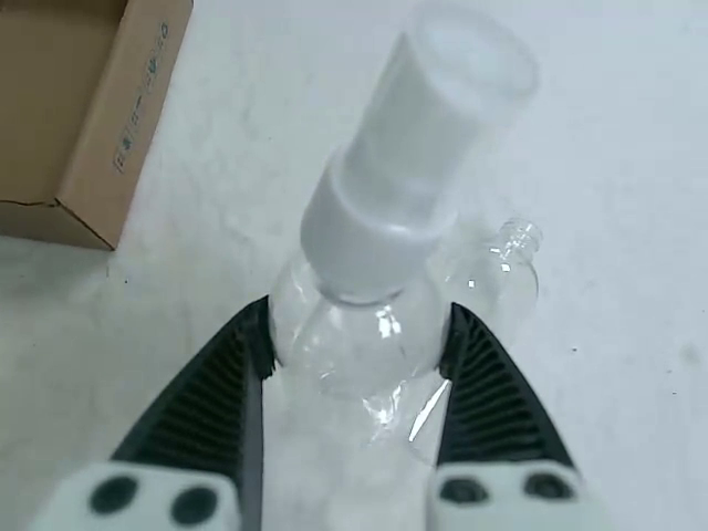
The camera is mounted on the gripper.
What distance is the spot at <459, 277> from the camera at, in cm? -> Close to 23.0 centimeters.
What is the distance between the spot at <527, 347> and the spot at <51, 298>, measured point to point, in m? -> About 0.206 meters, straight-line.
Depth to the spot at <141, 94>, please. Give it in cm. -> About 22.0 centimeters.
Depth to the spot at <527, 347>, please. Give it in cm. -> Depth: 22.0 centimeters.
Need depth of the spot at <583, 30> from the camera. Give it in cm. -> Depth: 27.8 centimeters.
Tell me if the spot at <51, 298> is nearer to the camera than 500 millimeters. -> Yes.
